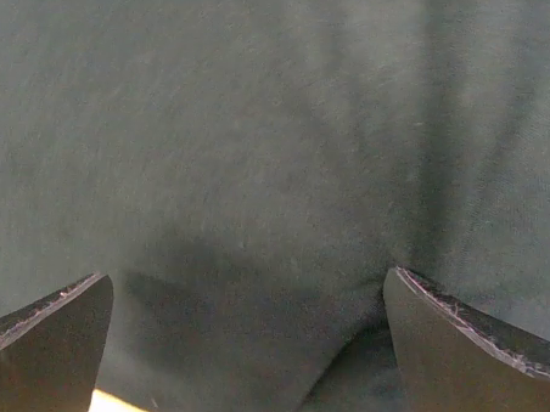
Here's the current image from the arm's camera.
Prompt: What's the camera depth reading for pixel [518, 223]? Give it in centimetres.
Response: 14.2 cm

Prompt: is pixel [394, 396] closer than 35 cm to the camera
Response: yes

Prompt: In this image, which is closer: pixel [454, 343] or pixel [400, 360]?
Response: pixel [454, 343]

Prompt: How far apart, point to point, are pixel [400, 360] and pixel [454, 343]? Give it in centimetres.
Response: 4.2 cm

Prompt: i need the depth for pixel [391, 359]
Give it in centimetres.
Response: 15.7 cm

Prompt: distance from camera to pixel [174, 265]? Give it in centimetres.
Response: 15.7 cm

